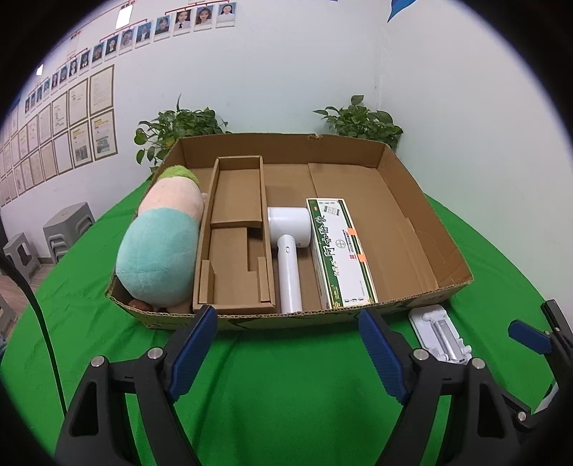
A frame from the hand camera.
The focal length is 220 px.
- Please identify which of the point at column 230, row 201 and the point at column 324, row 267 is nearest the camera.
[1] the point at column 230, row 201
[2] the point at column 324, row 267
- [2] the point at column 324, row 267
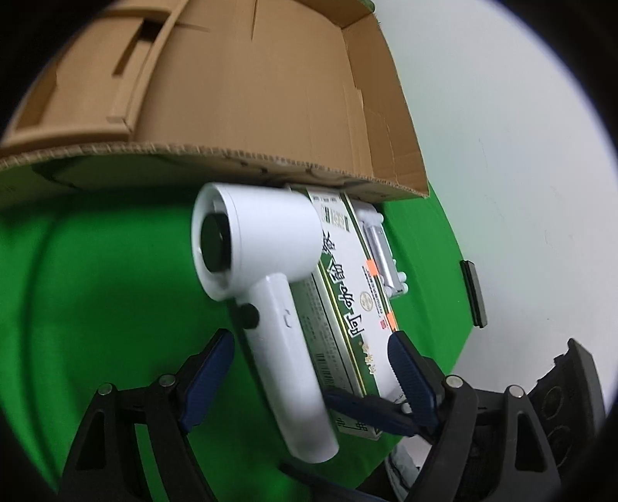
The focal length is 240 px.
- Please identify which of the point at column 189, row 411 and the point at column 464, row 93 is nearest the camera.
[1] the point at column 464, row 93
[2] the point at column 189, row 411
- [2] the point at column 189, row 411
